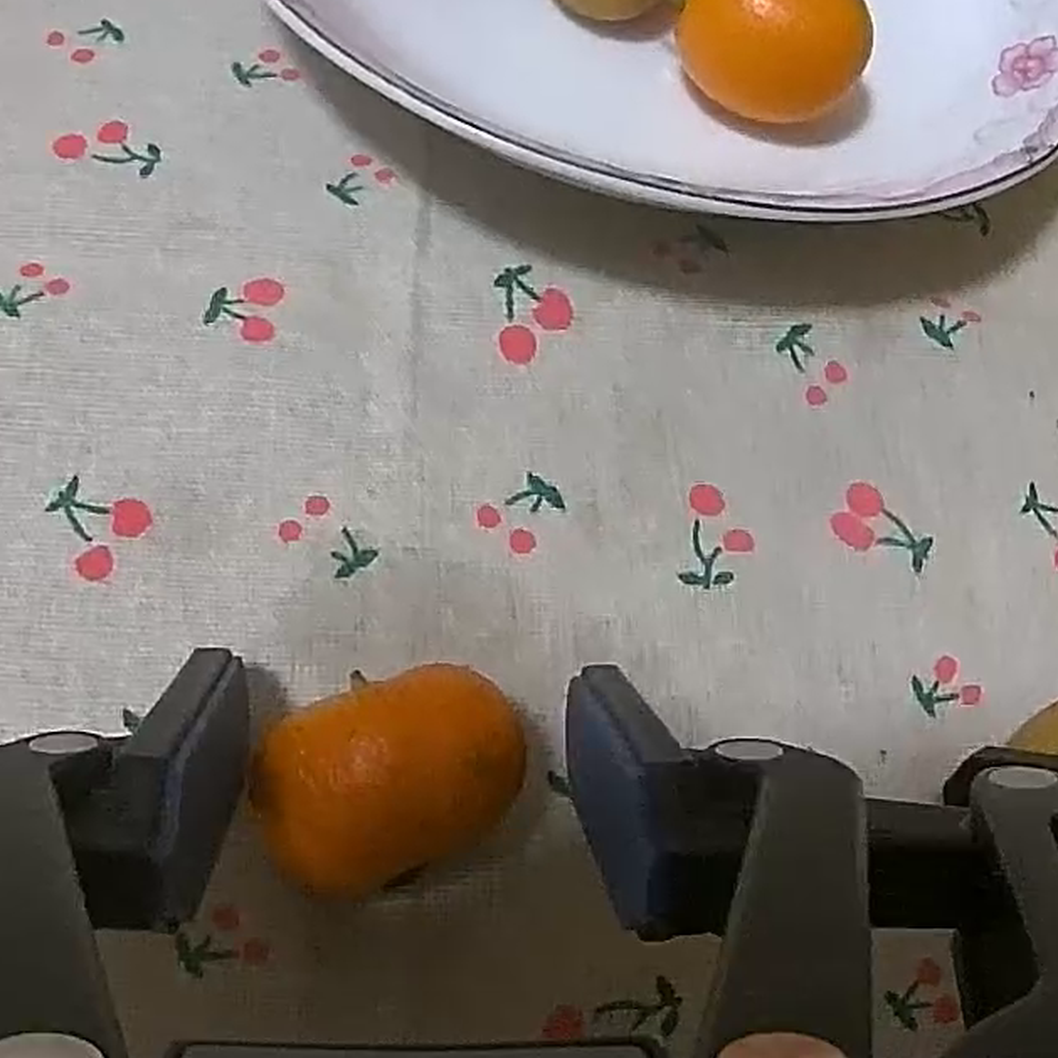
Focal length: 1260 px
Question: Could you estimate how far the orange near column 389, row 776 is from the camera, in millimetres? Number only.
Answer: 141

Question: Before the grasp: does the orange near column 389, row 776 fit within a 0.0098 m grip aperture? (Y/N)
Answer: N

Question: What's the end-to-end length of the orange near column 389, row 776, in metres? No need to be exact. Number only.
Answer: 0.03

